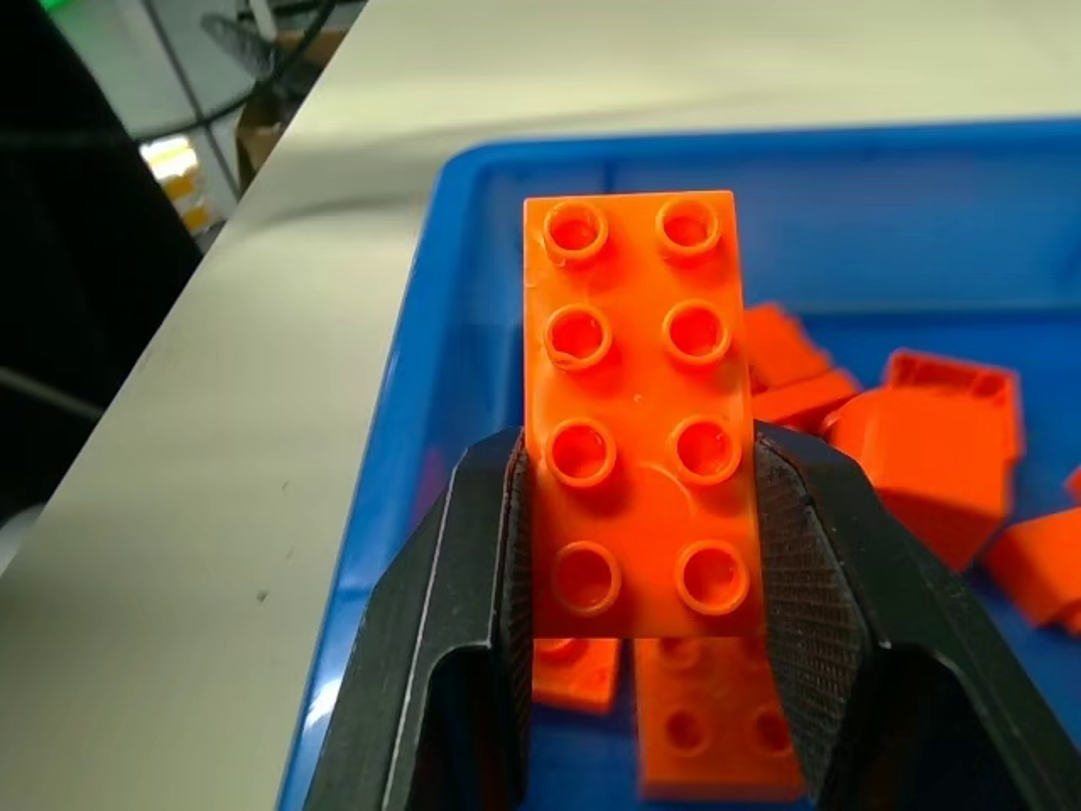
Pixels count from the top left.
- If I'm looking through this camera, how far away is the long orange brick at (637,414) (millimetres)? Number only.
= 89
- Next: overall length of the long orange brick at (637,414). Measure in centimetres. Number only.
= 6.1
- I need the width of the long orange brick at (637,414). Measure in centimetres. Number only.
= 3.0
